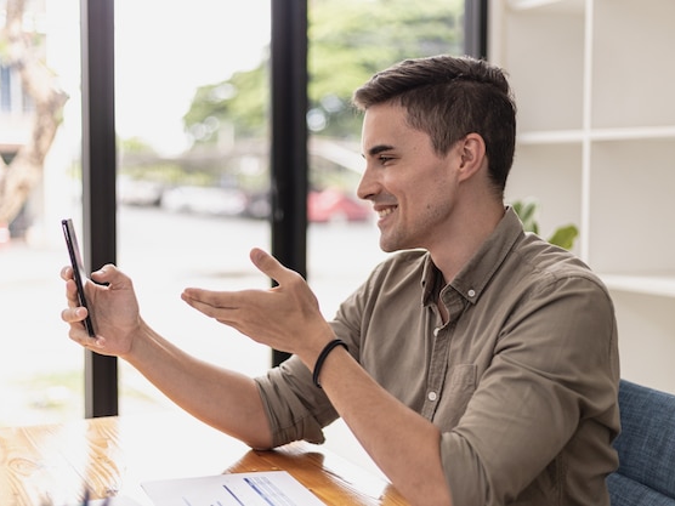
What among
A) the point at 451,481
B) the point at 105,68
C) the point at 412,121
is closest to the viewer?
the point at 451,481

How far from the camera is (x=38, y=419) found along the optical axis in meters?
2.71

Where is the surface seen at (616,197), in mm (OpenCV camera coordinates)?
(828, -166, 2877)

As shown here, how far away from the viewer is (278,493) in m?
1.37

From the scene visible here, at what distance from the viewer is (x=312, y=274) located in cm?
306

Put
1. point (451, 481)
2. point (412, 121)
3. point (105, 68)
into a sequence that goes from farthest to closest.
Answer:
point (105, 68)
point (412, 121)
point (451, 481)

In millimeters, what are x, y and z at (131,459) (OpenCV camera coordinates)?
(-328, 329, 1536)

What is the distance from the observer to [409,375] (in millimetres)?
1653

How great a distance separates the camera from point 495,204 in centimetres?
165

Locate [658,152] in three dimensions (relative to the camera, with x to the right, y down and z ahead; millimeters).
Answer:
(972, -305, 2933)

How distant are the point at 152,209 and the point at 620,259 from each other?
140 cm

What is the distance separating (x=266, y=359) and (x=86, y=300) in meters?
1.43

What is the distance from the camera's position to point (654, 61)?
2876 millimetres

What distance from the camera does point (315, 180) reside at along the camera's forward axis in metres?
3.02

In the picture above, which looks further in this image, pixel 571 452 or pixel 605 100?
pixel 605 100

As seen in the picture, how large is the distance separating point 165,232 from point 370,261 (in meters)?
0.71

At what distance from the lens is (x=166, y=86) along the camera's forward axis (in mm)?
2841

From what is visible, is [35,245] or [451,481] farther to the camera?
[35,245]

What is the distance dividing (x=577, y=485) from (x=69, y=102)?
183cm

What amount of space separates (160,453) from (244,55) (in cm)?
165

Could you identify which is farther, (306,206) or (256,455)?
(306,206)

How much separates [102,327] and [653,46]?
195 cm

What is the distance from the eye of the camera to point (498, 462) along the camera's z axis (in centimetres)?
127
